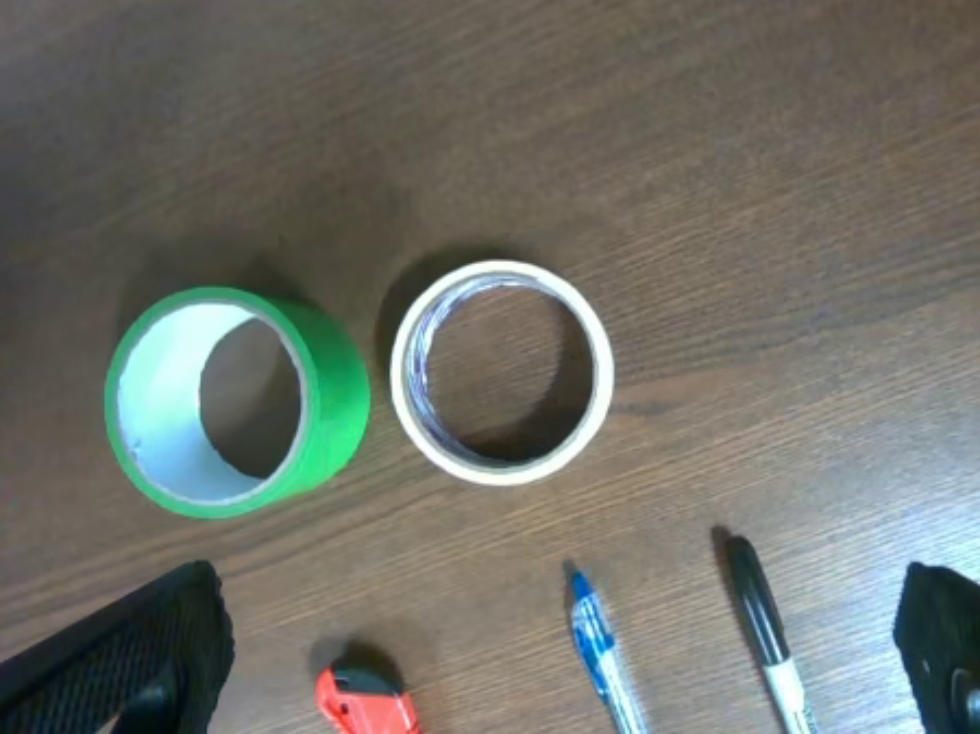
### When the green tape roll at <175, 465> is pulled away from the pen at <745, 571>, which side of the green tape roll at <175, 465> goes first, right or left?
Left

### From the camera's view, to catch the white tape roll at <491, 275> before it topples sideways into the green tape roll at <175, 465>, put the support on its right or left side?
Left

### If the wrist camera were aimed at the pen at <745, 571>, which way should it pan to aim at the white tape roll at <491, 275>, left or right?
Left

